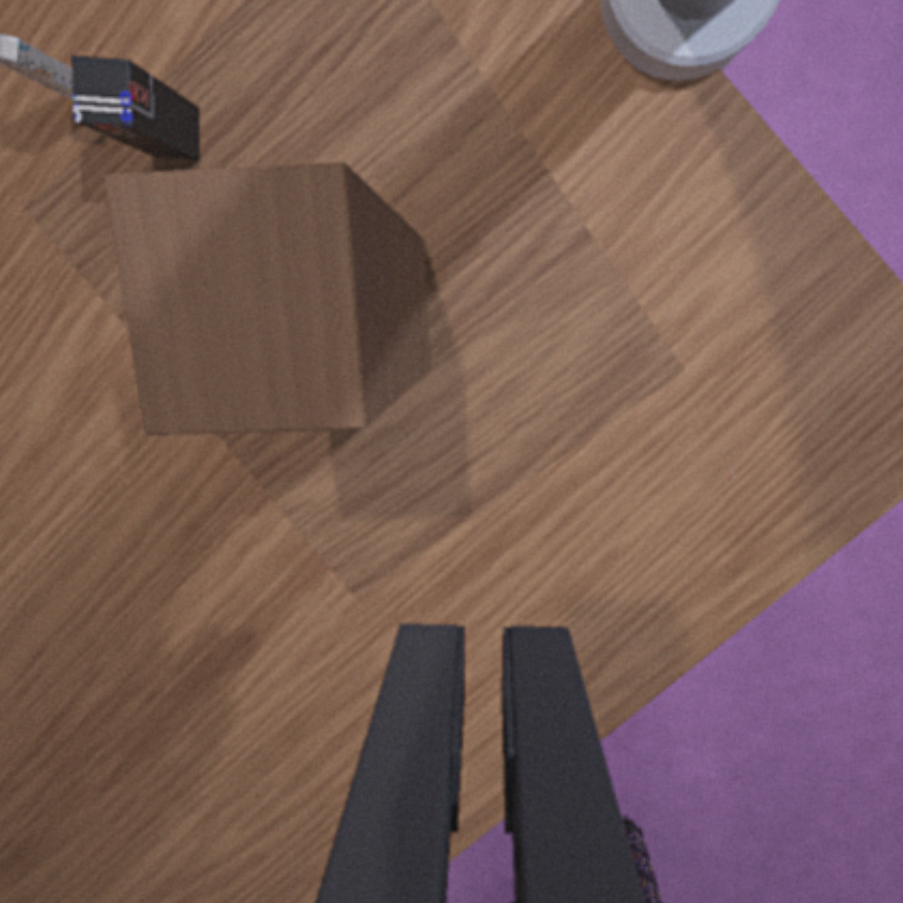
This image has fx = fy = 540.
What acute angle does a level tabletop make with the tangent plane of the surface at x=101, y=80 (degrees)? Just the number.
0
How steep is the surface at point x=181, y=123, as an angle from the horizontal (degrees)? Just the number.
90
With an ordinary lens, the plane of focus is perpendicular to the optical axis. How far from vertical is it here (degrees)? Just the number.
74
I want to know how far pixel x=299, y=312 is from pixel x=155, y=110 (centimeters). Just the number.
19.7
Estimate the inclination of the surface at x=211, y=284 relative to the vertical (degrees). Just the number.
90
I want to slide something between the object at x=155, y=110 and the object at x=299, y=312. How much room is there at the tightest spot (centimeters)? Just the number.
7.5
